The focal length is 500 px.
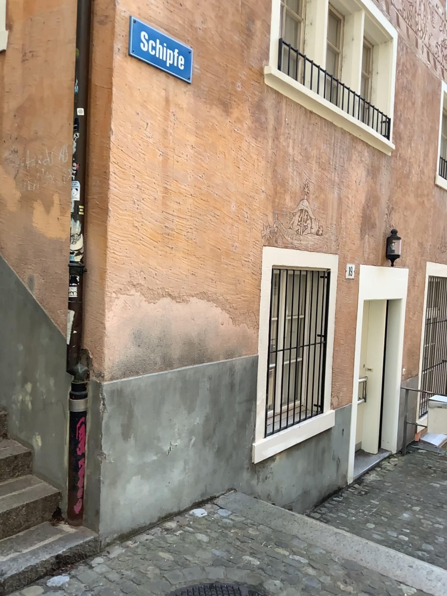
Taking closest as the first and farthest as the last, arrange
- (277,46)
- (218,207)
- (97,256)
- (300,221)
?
(97,256) → (218,207) → (277,46) → (300,221)

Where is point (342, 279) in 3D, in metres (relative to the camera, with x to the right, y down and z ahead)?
(1.18, -0.17, 4.99)

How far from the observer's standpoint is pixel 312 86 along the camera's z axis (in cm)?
444

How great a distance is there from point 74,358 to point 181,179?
50.4 inches

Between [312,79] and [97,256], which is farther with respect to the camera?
[312,79]

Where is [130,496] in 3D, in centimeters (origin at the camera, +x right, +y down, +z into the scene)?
(-56, 119, 296)

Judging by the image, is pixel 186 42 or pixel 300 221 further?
pixel 300 221

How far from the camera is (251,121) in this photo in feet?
12.1

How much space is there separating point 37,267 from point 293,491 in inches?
121

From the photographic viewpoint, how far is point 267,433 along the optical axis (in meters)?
4.23

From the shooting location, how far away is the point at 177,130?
10.1ft

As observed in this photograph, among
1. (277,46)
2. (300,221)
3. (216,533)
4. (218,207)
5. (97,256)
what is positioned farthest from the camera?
(300,221)

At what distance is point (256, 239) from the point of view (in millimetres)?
3879

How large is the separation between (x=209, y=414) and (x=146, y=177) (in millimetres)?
1703

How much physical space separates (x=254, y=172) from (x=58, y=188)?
1.48 meters

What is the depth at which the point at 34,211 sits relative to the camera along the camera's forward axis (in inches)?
122

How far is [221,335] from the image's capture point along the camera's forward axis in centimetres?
361

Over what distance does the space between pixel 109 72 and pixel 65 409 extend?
75.9 inches

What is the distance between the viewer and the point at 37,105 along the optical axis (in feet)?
10.2

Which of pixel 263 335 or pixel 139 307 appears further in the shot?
pixel 263 335

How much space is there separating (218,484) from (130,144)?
246cm

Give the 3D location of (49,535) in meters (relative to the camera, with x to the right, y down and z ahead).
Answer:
(-0.97, 1.32, 2.74)

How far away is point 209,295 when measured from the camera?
11.4ft
